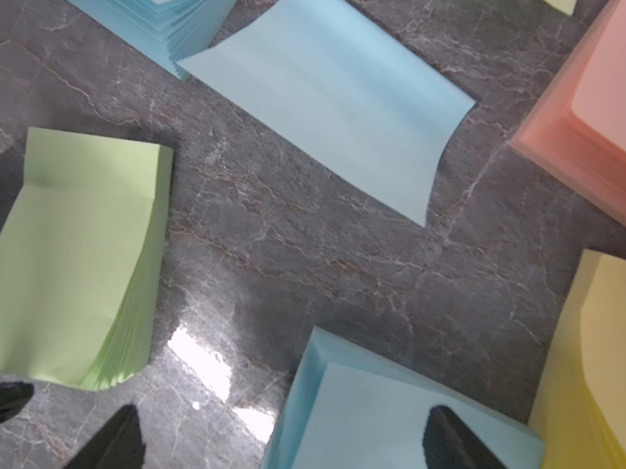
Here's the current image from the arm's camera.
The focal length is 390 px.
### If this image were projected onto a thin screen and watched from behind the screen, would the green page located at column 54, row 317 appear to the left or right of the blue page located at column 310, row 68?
Right

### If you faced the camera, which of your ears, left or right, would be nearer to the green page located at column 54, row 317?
Right

